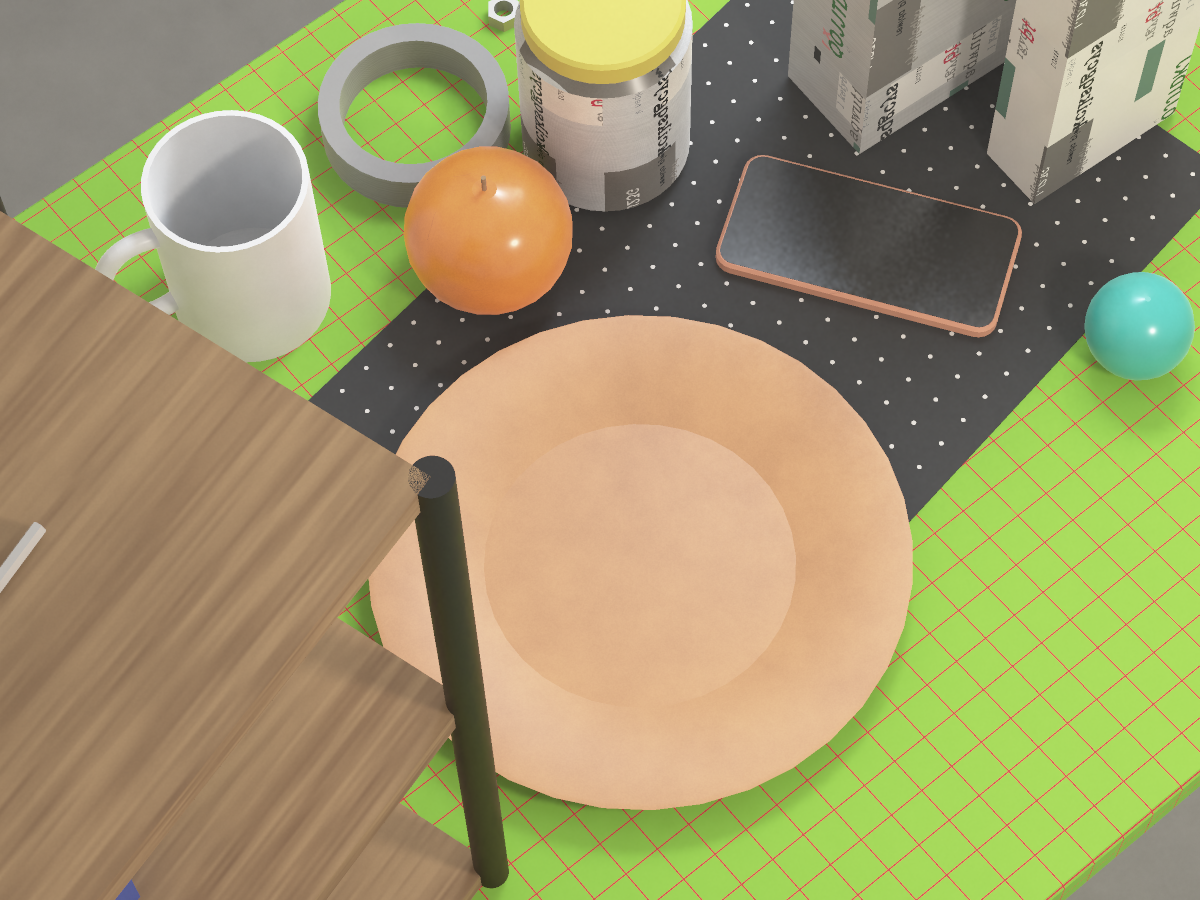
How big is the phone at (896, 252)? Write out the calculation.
Real size ~ 14.4 cm
Edge pixels: (730, 209), (1008, 281)
Apparent size = sqrt((1008 - 730)**2 + (281 - 209)**2) = 287 px
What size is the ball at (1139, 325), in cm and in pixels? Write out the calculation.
Real size ~ 5.1 cm
Edge pixels: (1101, 364), (1177, 288)
Apparent size = sqrt((1177 - 1101)**2 + (364 - 288)**2) = 107 px
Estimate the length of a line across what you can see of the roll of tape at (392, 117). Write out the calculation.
Real size ~ 10.1 cm
Edge pixels: (327, 156), (493, 58)
Apparent size = sqrt((493 - 327)**2 + (156 - 58)**2) = 193 px
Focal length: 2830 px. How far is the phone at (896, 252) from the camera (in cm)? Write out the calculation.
Distance from the camera = focal length * real size / apparent size = 2830 * 14.4 / 287 = 142.0 cm
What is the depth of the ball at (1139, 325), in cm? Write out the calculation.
Distance from the camera = focal length * real size / apparent size = 2830 * 5.1 / 107 = 134.9 cm
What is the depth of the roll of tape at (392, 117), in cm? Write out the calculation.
Distance from the camera = focal length * real size / apparent size = 2830 * 10.1 / 193 = 148.1 cm
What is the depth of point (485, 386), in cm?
138.3
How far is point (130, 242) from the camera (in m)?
1.334
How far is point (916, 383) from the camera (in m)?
1.396
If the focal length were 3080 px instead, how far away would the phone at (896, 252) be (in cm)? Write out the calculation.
Distance from the camera = focal length * real size / apparent size = 3080 * 14.4 / 287 = 154.5 cm
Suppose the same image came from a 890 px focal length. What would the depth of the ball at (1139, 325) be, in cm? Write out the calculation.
Distance from the camera = focal length * real size / apparent size = 890 * 5.1 / 107 = 42.4 cm
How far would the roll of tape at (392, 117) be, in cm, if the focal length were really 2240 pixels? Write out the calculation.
Distance from the camera = focal length * real size / apparent size = 2240 * 10.1 / 193 = 117.2 cm
